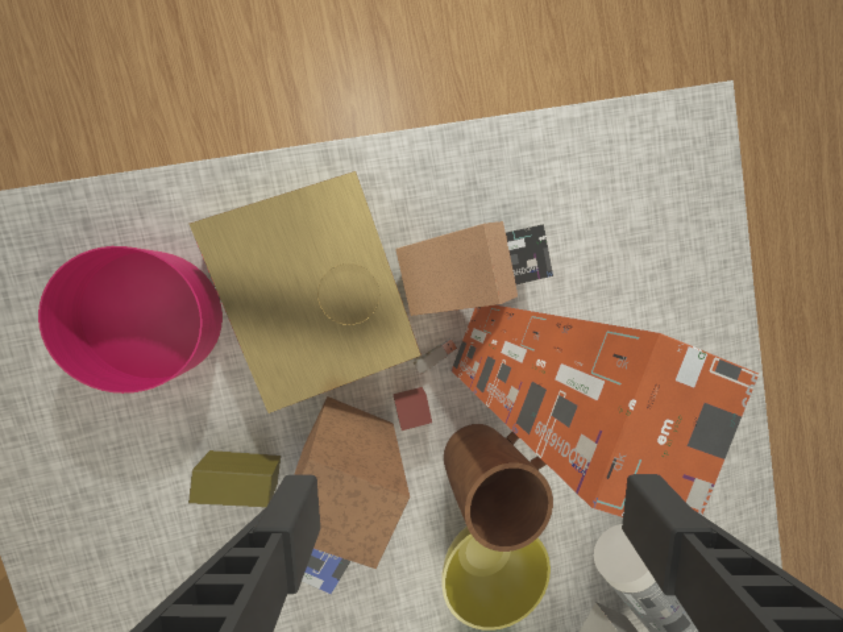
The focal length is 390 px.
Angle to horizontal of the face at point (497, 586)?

47 degrees

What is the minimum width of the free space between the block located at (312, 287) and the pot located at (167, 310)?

1.4 cm

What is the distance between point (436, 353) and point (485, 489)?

15.4 cm

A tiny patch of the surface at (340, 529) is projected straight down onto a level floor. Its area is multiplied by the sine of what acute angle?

90 degrees

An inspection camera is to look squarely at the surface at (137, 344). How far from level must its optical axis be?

90 degrees

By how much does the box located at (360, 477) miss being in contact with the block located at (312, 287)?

1.4 cm

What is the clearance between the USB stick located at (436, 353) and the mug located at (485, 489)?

7.5 cm

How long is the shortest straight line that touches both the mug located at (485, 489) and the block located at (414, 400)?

3.4 cm

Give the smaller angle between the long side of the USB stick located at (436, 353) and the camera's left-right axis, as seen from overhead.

33 degrees

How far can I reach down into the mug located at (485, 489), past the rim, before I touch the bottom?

9.1 cm

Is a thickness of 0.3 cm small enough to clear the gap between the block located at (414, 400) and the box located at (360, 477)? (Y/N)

Y

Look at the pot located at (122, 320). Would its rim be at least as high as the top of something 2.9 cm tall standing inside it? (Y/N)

Y

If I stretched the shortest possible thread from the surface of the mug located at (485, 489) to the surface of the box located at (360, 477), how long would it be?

5.9 cm

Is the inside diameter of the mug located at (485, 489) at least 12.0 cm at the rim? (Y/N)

N

